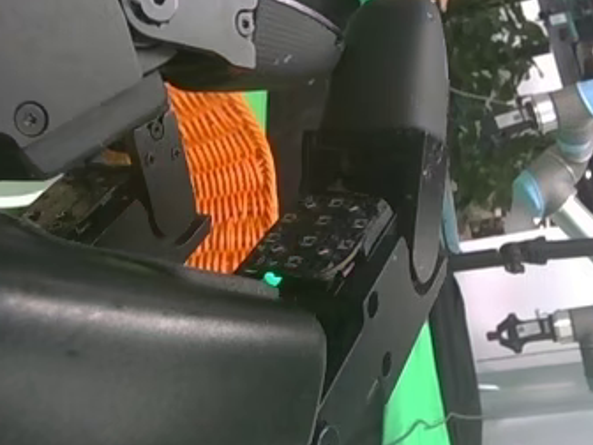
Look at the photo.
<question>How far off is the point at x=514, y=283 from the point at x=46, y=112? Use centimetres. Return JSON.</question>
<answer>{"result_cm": 168.7}</answer>
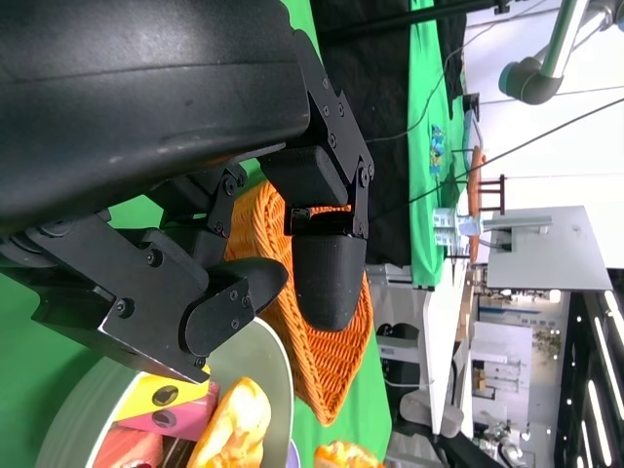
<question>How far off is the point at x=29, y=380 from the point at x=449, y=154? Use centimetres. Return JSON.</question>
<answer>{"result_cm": 120.1}</answer>
